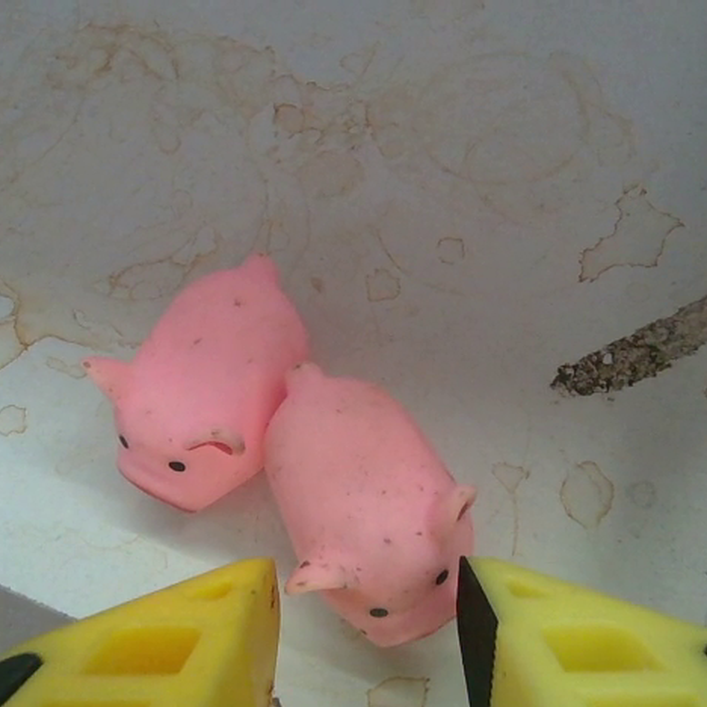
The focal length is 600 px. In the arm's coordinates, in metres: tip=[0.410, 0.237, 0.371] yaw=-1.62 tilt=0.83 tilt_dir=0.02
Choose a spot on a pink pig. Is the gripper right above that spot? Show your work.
Pink pig: pixel (195, 399)
Going straight down, the gripper lands at: (368, 588)
Offset right in the image ≈ -0.028 m
Offset up in the image ≈ 0.030 m
Image right, in the arm's axes = (cos(yaw), sin(yaw)) = (cos(-1.62), sin(-1.62)) = (-0.049, -0.999)
Image up, in the arm's axes = (-sin(yaw), cos(yaw)) = (0.999, -0.049)
Move = offset right · image right + offset up · image up = -0.028 · (-0.049, -0.999) + 0.030 · (0.999, -0.049) = (0.031, 0.027) m
New position = tip + move = (0.410, 0.237) + (0.031, 0.027) = (0.441, 0.264) m
Distance to move = √(0.031² + 0.027²) = 0.041 m
Lined up (within 0.02 m)? 0.041 ≥ 0.02, so no
